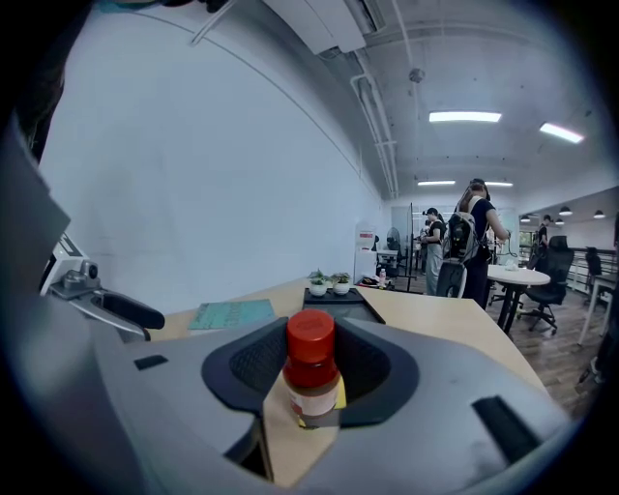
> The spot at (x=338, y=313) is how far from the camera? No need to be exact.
39 centimeters.
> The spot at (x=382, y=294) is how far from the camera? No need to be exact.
68 centimeters.
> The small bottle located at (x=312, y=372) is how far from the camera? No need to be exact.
9 centimeters.
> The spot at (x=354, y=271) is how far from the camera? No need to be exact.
221 centimeters.
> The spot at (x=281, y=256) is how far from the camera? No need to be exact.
91 centimeters.
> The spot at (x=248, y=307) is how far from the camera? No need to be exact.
46 centimeters.
